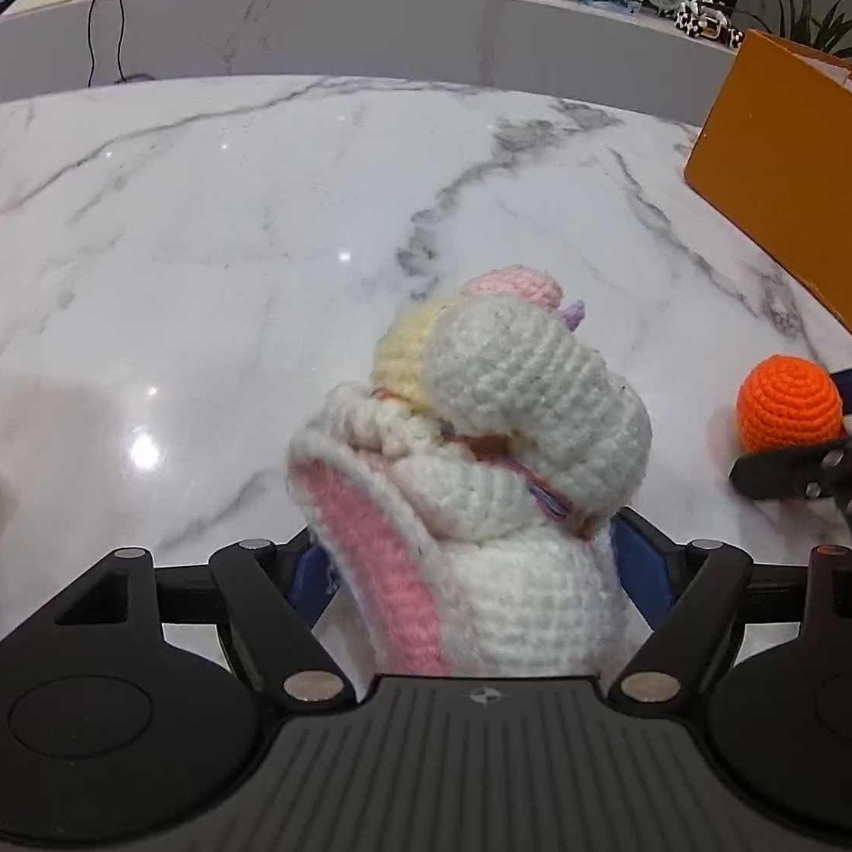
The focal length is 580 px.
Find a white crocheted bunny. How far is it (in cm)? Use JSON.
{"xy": [459, 487], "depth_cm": 11.1}
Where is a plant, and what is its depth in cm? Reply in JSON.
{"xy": [804, 29], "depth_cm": 121.6}
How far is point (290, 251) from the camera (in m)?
0.237
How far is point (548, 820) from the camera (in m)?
0.040
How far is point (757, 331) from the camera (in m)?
0.269
